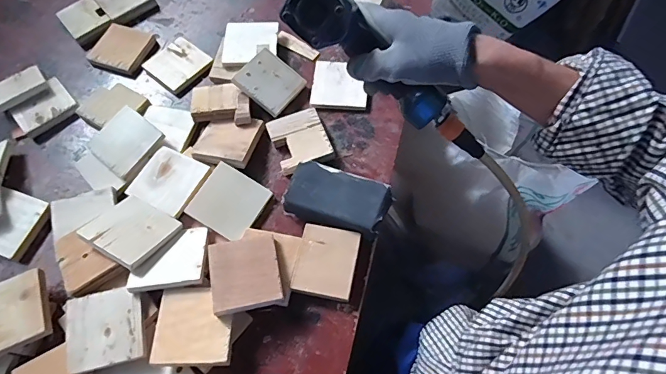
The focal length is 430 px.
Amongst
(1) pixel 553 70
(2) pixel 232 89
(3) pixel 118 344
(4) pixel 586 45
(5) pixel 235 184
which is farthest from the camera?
(4) pixel 586 45

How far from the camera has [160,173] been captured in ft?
2.032

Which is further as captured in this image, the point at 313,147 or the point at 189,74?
the point at 189,74

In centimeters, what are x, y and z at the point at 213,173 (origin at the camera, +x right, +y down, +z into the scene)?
(-17.0, -1.9, 61.2)

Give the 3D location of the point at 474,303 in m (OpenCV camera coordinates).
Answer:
(0.369, 0.305, 1.120)

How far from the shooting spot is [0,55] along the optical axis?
0.785m

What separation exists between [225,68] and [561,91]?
0.518 metres

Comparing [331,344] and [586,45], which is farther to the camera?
[586,45]

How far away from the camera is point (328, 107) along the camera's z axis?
2.236 ft

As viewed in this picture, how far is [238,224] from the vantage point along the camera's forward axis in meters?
0.596

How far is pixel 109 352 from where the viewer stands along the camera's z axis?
0.502m

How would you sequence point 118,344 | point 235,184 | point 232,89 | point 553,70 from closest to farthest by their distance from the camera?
point 553,70 < point 118,344 < point 235,184 < point 232,89

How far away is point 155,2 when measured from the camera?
0.803 meters

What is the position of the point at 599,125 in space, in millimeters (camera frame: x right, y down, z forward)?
(228, -52, 366)

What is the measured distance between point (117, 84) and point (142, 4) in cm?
18.3

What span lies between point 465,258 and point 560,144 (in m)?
0.565

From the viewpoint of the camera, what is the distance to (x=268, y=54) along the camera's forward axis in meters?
0.685

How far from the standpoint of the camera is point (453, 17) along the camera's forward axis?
3.880ft

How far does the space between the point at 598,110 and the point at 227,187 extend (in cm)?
45.5

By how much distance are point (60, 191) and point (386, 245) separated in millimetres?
752

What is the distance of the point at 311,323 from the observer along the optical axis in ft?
1.772

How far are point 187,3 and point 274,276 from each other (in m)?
0.576
